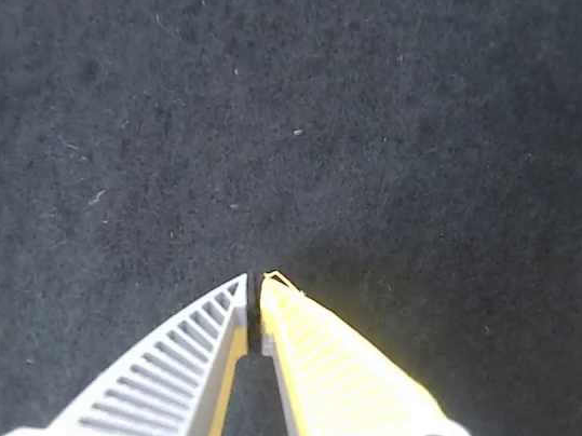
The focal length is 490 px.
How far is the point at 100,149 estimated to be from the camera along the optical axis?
14.8 cm

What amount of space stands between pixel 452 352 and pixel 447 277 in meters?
0.02

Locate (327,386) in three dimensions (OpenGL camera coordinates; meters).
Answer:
(0.007, -0.031, -0.091)

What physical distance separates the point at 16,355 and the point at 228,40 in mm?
114

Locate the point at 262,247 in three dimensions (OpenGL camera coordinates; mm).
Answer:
(-8, -9, -148)

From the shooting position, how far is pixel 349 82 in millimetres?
151

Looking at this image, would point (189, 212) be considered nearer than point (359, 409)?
No

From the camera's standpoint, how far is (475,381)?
148 millimetres

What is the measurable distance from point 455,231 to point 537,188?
28mm

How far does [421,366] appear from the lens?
0.484ft

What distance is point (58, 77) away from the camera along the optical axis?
14.8 cm

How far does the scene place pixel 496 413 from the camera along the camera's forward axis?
0.485 feet

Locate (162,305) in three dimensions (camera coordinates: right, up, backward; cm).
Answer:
(-3.8, -2.6, -14.6)

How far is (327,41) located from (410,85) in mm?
29

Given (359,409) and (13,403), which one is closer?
(359,409)

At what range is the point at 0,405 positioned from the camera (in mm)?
143

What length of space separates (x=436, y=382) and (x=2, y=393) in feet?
0.42

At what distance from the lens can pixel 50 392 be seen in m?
0.14

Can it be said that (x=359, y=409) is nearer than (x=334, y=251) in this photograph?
Yes

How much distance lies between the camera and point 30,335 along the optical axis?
14.4 centimetres

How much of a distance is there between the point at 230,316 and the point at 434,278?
0.07 meters
